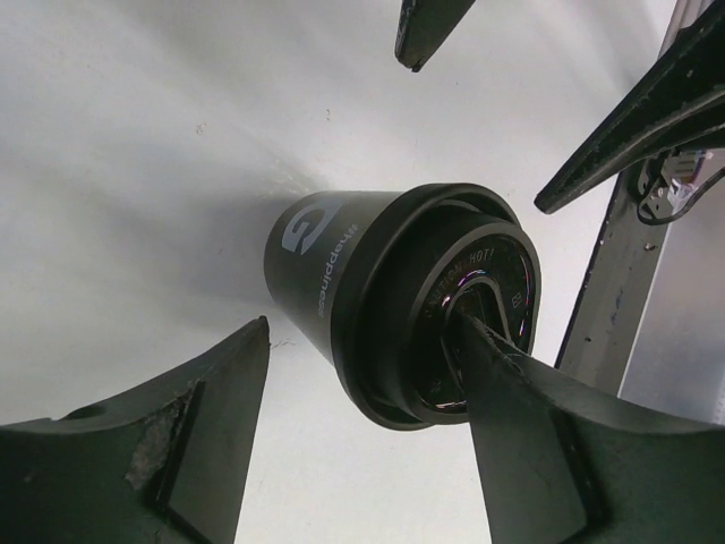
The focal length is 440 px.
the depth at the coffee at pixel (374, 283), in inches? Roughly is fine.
The depth is 5 in.
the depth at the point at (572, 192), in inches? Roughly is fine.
The depth is 5 in.
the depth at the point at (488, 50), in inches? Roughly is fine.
The depth is 11 in.
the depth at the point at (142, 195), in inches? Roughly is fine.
The depth is 7 in.
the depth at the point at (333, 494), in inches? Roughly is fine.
The depth is 10 in.
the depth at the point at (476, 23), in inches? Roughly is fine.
The depth is 11 in.
